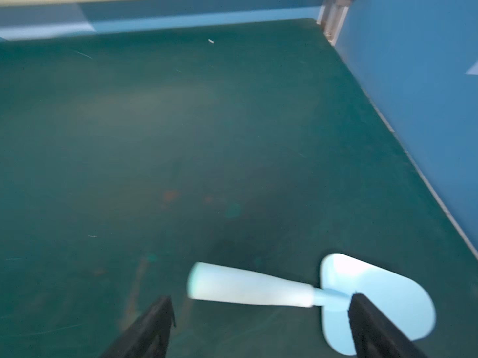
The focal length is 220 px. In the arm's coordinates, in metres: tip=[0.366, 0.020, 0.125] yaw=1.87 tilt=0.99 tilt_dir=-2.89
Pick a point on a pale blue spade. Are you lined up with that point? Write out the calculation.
Pale blue spade: at (221, 283)
Going straight down, the gripper lands at: (246, 309)
Gap right in the image ≈ -0.020 m
Gap up in the image ≈ 0.016 m
Image right, in the arm's axes = (cos(yaw), sin(yaw)) = (cos(1.87), sin(1.87)) = (-0.295, 0.956)
Image up, in the arm's axes = (-sin(yaw), cos(yaw)) = (-0.956, -0.295)
Move = gap right × image right + gap up × image up = -0.020 × (-0.295, 0.956) + 0.016 × (-0.956, -0.295) = (-0.009, -0.024) m
Goal = tip + move = (0.366, 0.020) + (-0.009, -0.024) = (0.357, -0.004) m
Distance to move = √((-0.009)² + (-0.024)²) = 0.026 m
Lined up (within 0.02 m)? 0.026 ≥ 0.02, so no
